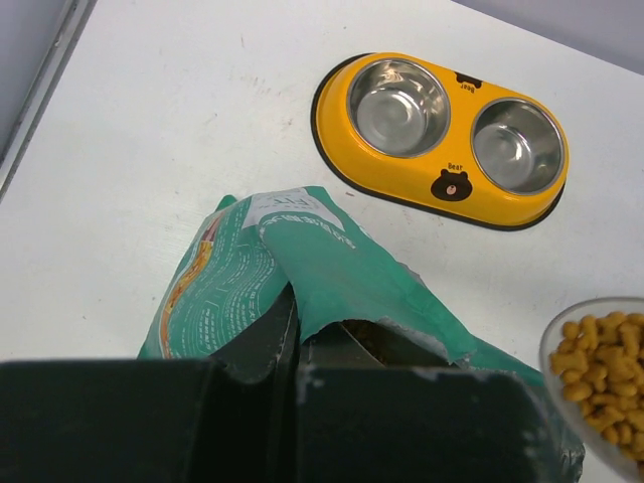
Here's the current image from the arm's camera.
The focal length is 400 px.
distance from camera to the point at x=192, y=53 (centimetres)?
roughly 52.1 centimetres
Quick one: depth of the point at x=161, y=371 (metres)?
roughly 0.033 metres
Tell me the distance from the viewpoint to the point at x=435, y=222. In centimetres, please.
roughly 53.4 centimetres
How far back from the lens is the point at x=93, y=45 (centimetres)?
roughly 50.1 centimetres
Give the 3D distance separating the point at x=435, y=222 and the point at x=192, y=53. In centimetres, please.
roughly 39.4 centimetres
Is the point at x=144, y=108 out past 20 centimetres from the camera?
yes
